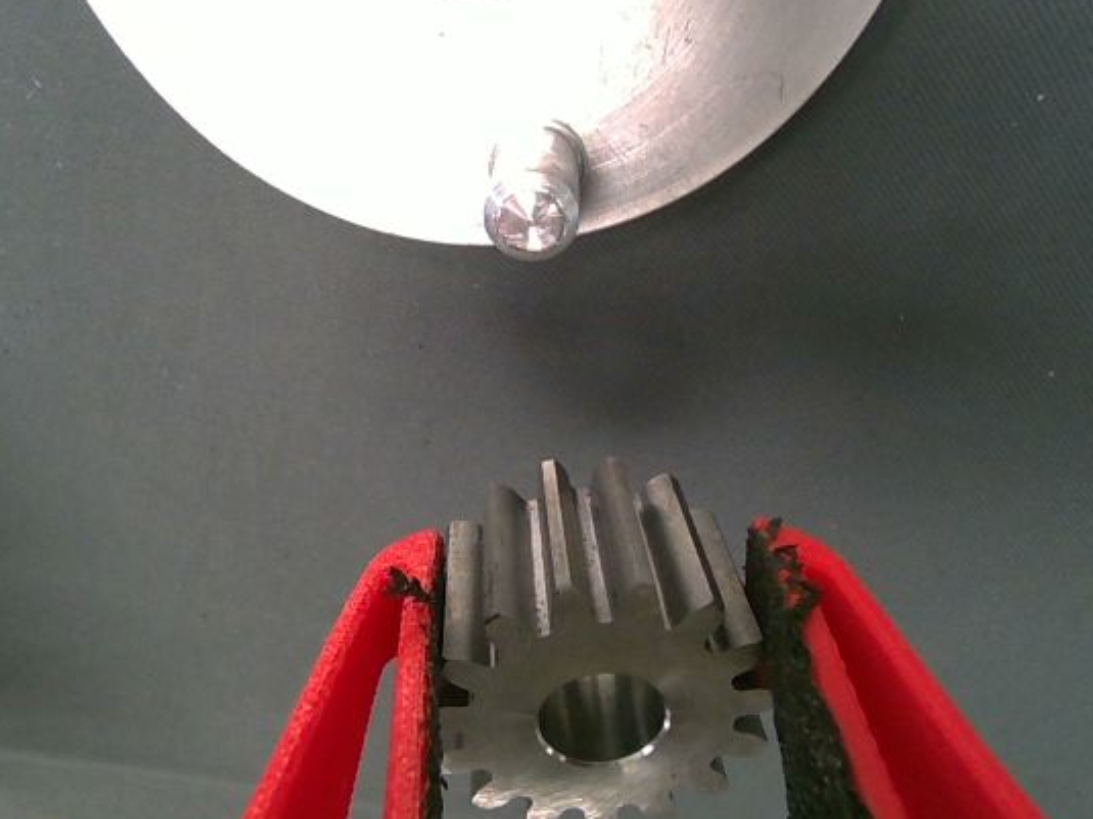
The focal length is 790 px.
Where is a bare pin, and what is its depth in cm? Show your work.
Pixel: (536, 207)
Endpoints: (487, 186), (581, 194)
Size in the image = √((581 - 487)² + (194 - 186)²) = 94 px
Actual size ≈ 1.4 cm
Distance = focal length × actual size / size in the image = 790 × 1.4 / 94 = 11.8 cm
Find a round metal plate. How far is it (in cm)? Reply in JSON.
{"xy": [274, 86], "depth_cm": 12.3}
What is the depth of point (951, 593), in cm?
18.5
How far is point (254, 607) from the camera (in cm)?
19.9
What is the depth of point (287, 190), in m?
0.133
